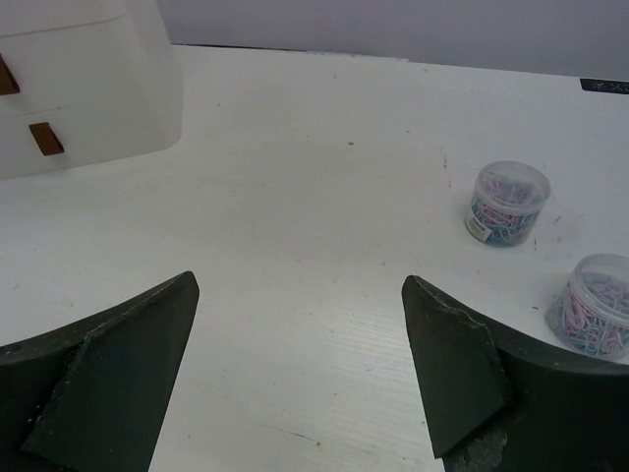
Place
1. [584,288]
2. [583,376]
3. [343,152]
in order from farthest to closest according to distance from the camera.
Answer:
[343,152], [584,288], [583,376]

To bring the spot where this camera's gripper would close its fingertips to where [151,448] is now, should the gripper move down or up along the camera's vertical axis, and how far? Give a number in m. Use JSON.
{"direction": "down", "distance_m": 0.044}

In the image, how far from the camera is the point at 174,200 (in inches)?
16.57

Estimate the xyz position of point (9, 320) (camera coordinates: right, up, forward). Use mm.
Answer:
(-270, -69, 337)

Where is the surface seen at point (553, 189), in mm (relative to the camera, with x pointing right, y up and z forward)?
(247, 54, 394)

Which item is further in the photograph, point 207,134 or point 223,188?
point 207,134

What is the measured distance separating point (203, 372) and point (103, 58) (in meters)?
0.328

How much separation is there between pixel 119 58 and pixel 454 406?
0.442 metres

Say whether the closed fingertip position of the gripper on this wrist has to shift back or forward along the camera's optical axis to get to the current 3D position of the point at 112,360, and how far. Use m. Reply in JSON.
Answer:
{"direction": "back", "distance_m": 0.061}

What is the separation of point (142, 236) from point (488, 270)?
33.3cm

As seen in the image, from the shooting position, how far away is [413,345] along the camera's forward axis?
0.451ft

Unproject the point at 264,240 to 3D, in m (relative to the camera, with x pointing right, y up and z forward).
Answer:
(-0.049, 0.001, 0.376)

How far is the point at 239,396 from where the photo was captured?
0.282 m

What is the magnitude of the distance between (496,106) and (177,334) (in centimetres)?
50.3

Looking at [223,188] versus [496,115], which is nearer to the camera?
[223,188]

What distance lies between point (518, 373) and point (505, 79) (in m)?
0.579

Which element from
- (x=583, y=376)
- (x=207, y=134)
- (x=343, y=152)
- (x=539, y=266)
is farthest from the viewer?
(x=207, y=134)

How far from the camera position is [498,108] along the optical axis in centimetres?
49.1

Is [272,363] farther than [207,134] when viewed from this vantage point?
No

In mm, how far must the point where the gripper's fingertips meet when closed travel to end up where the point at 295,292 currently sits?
189

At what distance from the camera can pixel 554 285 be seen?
1.059 feet

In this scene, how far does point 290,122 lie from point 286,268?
0.234 metres

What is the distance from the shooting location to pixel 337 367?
0.954 feet

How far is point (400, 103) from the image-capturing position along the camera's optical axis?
0.511 metres

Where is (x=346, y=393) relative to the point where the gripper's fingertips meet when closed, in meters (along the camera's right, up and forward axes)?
(0.029, -0.093, 0.129)

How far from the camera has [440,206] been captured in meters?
0.388

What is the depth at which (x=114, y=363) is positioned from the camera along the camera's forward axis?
90mm
